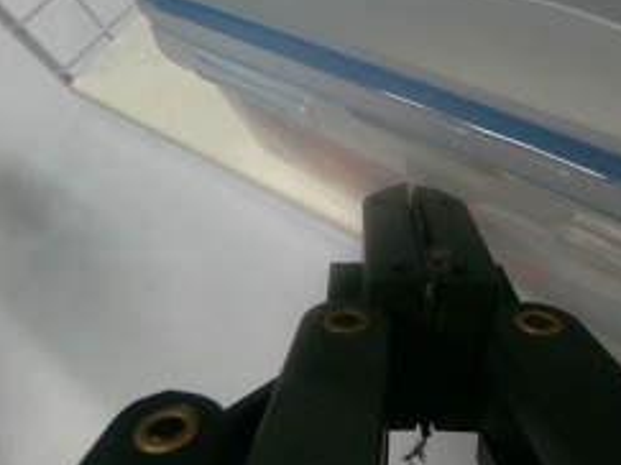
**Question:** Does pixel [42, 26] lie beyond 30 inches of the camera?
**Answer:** nope

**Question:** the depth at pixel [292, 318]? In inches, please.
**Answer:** 6.7 inches

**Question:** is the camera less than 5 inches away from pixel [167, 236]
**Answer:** nope

